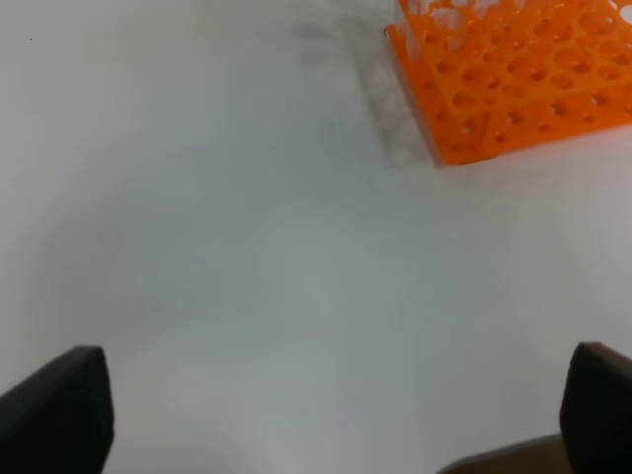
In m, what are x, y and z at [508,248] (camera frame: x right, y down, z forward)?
(0.137, 0.005, 0.442)

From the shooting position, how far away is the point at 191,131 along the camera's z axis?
525 millimetres

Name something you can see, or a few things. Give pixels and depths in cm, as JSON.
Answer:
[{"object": "rack", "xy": [513, 80], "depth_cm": 46.5}]

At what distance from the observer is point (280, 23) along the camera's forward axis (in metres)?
0.608

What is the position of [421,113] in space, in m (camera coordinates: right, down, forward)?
(0.087, -0.112, 0.524)

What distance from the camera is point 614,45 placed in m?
0.492

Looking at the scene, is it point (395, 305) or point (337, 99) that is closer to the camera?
point (395, 305)

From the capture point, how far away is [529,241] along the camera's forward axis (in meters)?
0.445

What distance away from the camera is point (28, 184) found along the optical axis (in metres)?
0.500

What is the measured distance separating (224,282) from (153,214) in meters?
0.090

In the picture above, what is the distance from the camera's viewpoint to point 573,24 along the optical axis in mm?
505

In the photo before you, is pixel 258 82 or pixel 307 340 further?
pixel 258 82

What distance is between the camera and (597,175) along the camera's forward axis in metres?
0.478

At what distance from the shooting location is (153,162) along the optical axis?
19.95 inches

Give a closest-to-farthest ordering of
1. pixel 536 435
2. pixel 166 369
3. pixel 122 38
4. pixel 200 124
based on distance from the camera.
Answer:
pixel 536 435, pixel 166 369, pixel 200 124, pixel 122 38

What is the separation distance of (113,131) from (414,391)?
1.124ft

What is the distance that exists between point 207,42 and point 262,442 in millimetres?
399

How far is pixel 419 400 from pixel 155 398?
16.8 centimetres
